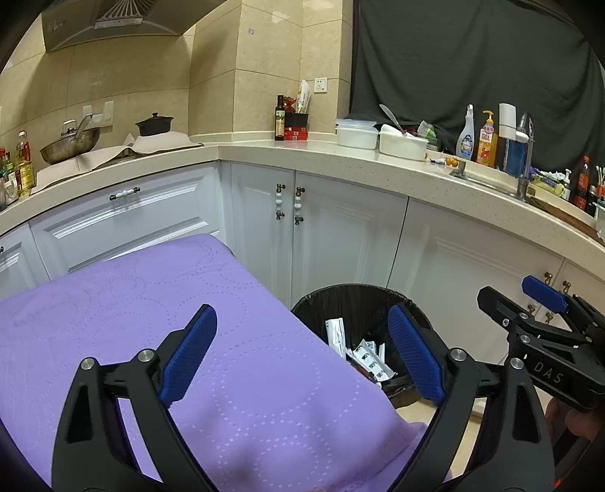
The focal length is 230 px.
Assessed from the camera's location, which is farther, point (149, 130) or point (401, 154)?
point (149, 130)

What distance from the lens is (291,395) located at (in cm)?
20.5

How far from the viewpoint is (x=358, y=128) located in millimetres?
829

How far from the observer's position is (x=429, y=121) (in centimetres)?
85.2

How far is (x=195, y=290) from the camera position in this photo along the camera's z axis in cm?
33.9

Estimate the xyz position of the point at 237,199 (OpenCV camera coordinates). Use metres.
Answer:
(-0.271, -0.185, 0.909)

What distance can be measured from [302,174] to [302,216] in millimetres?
132

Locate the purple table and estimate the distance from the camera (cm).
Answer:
(132, 302), 29.2 cm

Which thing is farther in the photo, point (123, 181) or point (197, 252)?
point (123, 181)

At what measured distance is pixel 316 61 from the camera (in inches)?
39.83

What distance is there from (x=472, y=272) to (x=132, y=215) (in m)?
1.05

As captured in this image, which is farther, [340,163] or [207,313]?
[340,163]

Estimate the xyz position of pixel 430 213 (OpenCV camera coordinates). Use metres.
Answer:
(0.291, -0.073, 0.479)

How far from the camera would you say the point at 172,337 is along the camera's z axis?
75 millimetres

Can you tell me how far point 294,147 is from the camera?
69.4 centimetres

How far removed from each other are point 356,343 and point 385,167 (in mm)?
404

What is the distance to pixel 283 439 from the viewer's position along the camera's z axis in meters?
0.16

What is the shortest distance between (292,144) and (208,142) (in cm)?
56.2
